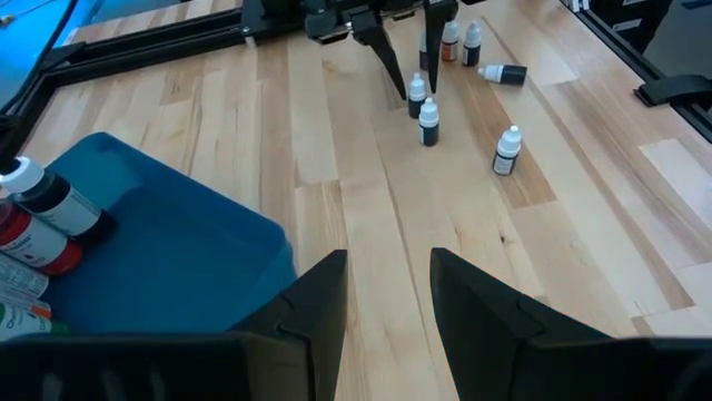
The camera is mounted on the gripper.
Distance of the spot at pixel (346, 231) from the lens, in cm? 31.0 cm
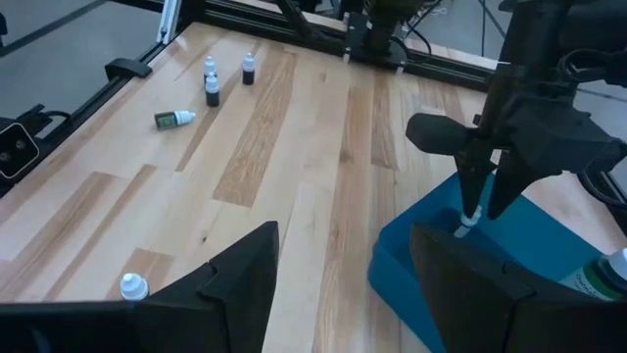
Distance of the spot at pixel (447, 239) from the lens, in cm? 8.8 cm
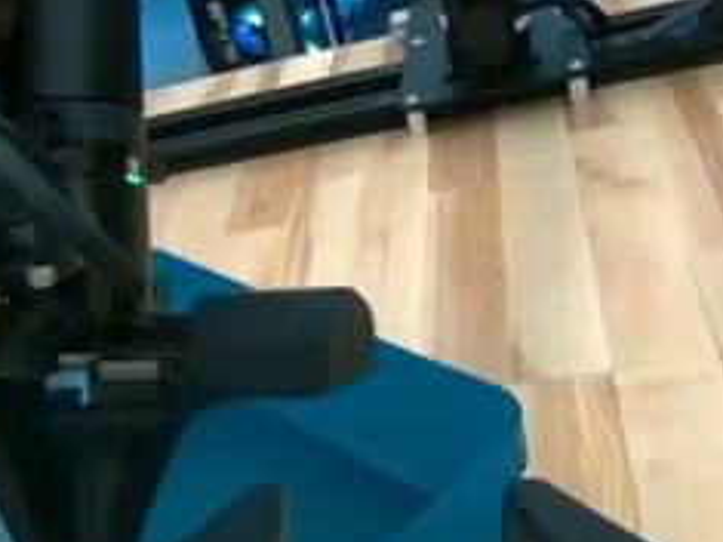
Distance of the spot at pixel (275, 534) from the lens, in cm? 9.1 cm
